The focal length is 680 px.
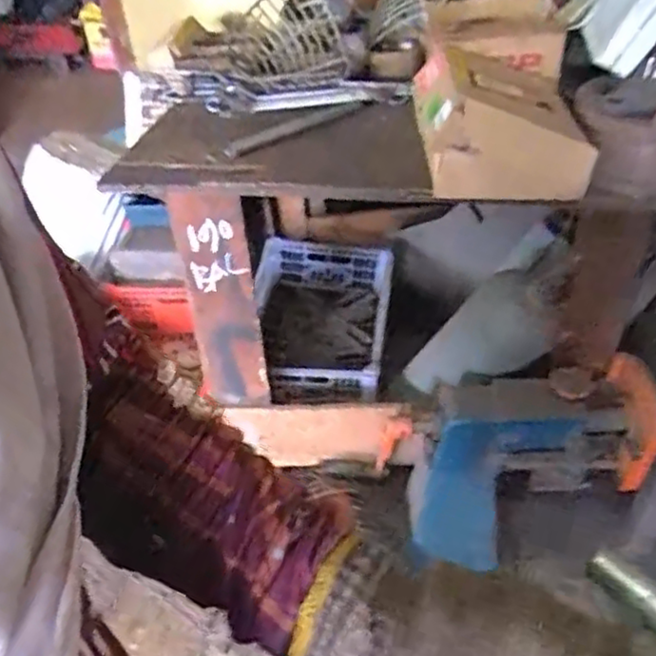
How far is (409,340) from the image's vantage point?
5.229ft

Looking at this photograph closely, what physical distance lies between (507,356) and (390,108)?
1.691 ft

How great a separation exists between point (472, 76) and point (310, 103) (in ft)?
1.182

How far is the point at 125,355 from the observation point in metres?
0.352

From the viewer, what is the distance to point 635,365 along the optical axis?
3.778ft

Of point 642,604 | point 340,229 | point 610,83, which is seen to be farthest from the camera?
point 340,229

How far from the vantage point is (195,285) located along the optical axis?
1.182 metres

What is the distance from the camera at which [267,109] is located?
48.79 inches

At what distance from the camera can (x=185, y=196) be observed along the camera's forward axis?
101.1 centimetres

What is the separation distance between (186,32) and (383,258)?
0.747 meters

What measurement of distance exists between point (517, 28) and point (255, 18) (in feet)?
1.721

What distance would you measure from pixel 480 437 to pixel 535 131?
52.2 cm

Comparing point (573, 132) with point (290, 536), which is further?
point (573, 132)

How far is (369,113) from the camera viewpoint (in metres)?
1.247

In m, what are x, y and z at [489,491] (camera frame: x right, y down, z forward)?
(0.291, 0.294, 1.217)

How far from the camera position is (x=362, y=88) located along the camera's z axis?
126.5cm

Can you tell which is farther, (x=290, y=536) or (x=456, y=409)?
(x=456, y=409)

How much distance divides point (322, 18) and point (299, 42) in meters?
0.063

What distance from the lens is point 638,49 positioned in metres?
1.144

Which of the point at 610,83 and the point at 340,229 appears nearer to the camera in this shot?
the point at 610,83

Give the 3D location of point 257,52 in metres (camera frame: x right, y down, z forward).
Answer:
(-0.145, -0.562, 1.378)

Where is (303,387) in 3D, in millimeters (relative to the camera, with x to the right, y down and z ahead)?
(-52, 127, 1438)

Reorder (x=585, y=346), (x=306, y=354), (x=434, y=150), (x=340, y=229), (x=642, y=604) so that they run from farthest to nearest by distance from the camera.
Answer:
(x=340, y=229), (x=306, y=354), (x=585, y=346), (x=434, y=150), (x=642, y=604)
